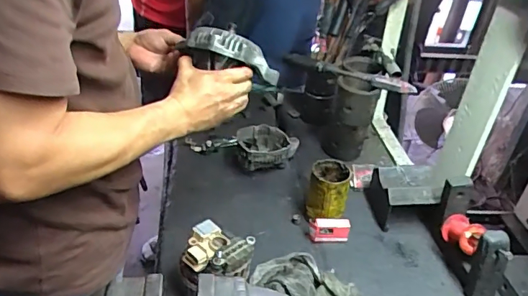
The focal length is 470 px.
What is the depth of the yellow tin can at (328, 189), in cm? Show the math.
Opposite edges: (334, 159), (322, 218)
Physical size: about 11.7 cm
Apparent size = sqrt((334 - 322)^2 + (218 - 159)^2) = 60 px
Distance from the camera = focal length * physical size / apparent size = 470 * 11.7 / 60 = 91.7 cm
